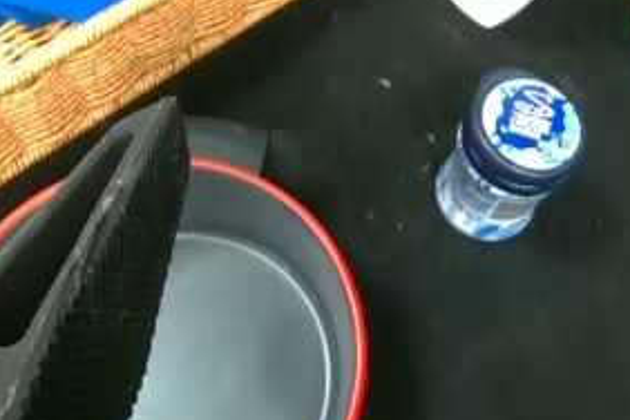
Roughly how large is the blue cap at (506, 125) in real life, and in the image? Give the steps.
Actual size ≈ 4.5 cm
Edges: (470, 108), (574, 159)
Size in the image = sqrt((574 - 470)^2 + (159 - 108)^2) = 116 px
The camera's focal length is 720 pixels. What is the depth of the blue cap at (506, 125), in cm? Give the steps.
Depth = focal length * actual size / size in the image = 720 * 4.5 / 116 = 27.9 cm
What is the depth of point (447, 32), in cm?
39.1
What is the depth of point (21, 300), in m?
0.083
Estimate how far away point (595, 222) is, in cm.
35.3
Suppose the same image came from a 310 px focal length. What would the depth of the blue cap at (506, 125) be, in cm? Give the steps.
Depth = focal length * actual size / size in the image = 310 * 4.5 / 116 = 12.0 cm
